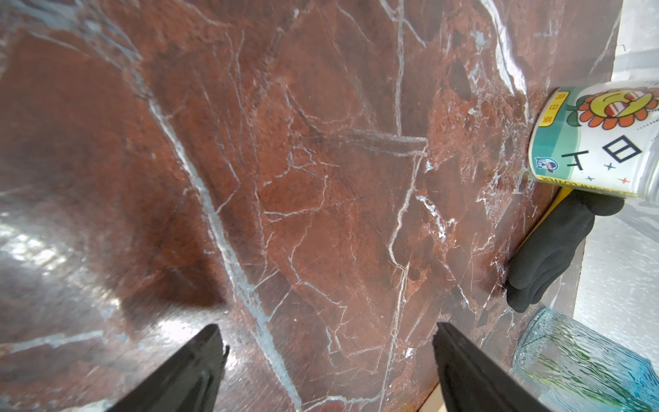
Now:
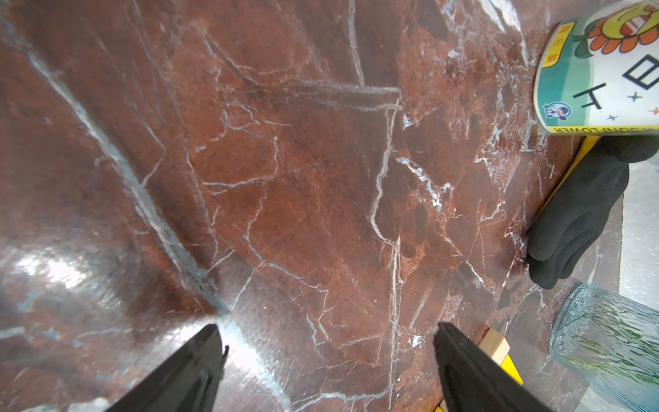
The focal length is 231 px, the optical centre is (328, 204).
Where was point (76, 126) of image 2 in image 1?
[174, 161]
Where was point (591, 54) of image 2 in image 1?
[580, 124]
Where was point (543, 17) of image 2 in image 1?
[544, 84]
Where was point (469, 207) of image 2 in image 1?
[467, 239]
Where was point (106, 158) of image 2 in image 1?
[193, 189]
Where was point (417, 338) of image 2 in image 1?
[410, 350]
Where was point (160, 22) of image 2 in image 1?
[253, 78]
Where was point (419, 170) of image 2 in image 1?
[432, 207]
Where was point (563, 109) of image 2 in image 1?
[552, 164]
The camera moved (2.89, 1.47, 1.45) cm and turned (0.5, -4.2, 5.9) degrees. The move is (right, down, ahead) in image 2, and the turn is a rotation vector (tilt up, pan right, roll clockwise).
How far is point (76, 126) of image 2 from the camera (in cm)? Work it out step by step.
Match in image 1: (174, 161)
Lens distortion: small
Corrected for the turn = (174, 161) rotated by (-0.5, 4.2, -5.9) degrees = (194, 179)
Shift in x = 194 - 76 = 118 px
Pixels from centre = 194 - 328 = -134 px
Depth = (focal length * move right - pixels from centre * move ahead) / shift = (231 * 2.89 - (-134) * 1.45) / 118 = (667.59 - (-194.3)) / 118 = 861.89 / 118 = 7.3 cm
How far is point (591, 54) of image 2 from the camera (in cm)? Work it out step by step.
Match in image 1: (580, 124)
Lens distortion: small, but non-square pixels can throw off triangulation
Depth ~ 15.0 cm
